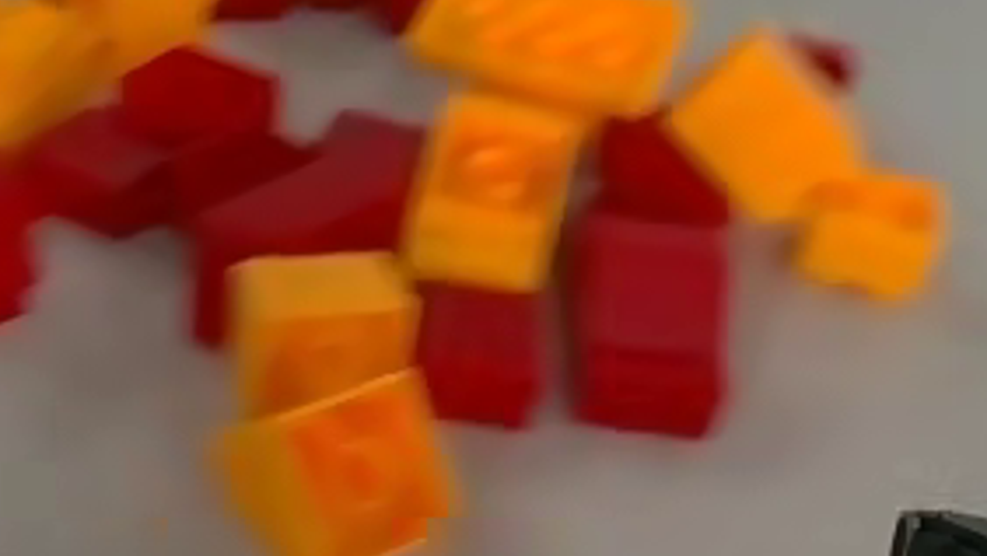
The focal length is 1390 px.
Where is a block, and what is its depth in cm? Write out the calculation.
Pixel: (537, 33)
Edges: (422, 12), (673, 62)
Size in pixels = √((673 − 422)² + (62 − 12)²) = 256 px
True size ≈ 6.4 cm
Depth = focal length × true size / size in pixels = 1390 × 6.4 / 256 = 34.8 cm
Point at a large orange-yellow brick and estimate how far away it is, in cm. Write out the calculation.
Pixel: (327, 323)
Edges: (234, 339), (415, 325)
Size in pixels = √((415 − 234)² + (339 − 325)²) = 182 px
True size ≈ 3.5 cm
Depth = focal length × true size / size in pixels = 1390 × 3.5 / 182 = 26.7 cm
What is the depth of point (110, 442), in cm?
27.5
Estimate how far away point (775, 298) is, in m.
0.34
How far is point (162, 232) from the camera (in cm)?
32.8
